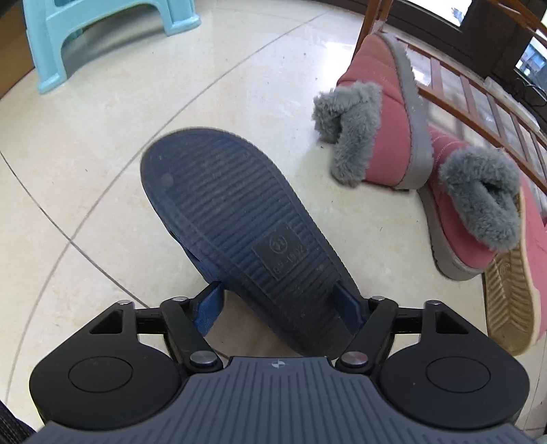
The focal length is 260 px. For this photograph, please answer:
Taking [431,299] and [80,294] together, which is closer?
[80,294]

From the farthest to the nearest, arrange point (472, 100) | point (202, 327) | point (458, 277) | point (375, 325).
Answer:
point (472, 100)
point (458, 277)
point (202, 327)
point (375, 325)

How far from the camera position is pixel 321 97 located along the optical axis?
20.8cm

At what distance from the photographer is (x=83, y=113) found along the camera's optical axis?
278 mm

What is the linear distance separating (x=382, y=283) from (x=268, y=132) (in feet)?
0.651

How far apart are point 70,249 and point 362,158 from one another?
0.964 feet

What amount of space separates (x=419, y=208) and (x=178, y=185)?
0.240 metres

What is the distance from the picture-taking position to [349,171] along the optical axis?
22.4cm

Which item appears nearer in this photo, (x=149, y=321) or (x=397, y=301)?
(x=149, y=321)

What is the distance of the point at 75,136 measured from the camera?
256 mm

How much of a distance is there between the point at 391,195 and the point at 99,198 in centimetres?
30.9

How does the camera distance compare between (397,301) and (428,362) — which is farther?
(397,301)

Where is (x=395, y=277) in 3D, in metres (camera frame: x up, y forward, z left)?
(-0.048, 0.213, -0.105)

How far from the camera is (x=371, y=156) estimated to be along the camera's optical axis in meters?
0.211

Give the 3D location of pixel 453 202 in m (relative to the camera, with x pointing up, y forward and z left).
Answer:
(0.019, 0.175, -0.143)

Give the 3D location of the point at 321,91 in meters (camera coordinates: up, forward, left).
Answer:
(0.188, 0.322, -0.059)

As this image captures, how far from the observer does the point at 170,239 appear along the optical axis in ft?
0.689

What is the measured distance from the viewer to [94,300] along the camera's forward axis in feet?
0.577

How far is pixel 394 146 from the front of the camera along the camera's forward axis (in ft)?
0.673

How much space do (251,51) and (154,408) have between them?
465 mm

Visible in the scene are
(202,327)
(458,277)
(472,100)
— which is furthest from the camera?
(472,100)

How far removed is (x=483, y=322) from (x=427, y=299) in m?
0.087

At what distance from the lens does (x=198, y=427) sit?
0.037m
